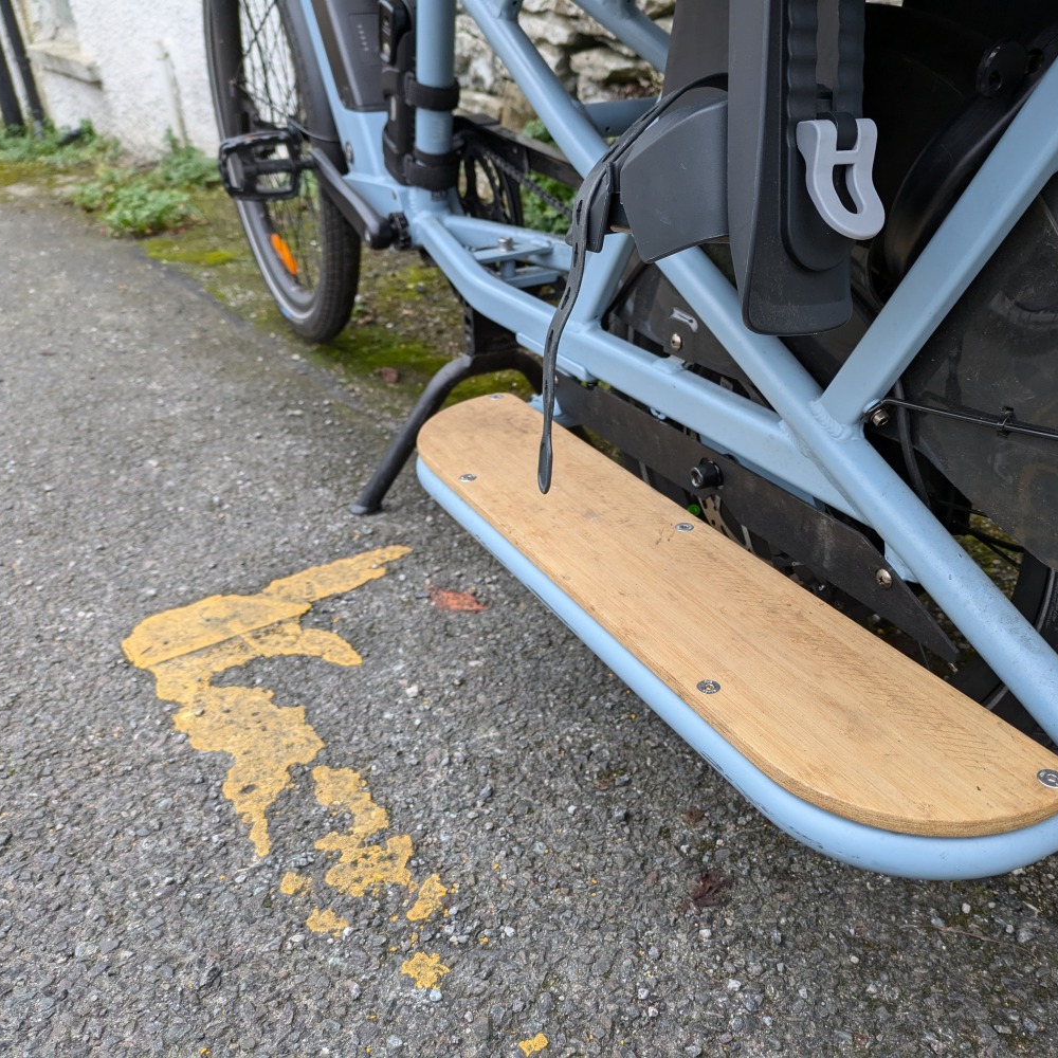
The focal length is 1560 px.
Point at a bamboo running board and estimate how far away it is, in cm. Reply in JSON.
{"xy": [746, 638], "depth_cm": 95.6}
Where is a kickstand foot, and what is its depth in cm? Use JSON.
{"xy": [436, 394], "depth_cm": 141.1}
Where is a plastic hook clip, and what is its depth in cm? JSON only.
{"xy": [852, 181], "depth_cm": 84.2}
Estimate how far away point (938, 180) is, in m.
0.909
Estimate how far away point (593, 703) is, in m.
1.196
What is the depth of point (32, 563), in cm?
137.8
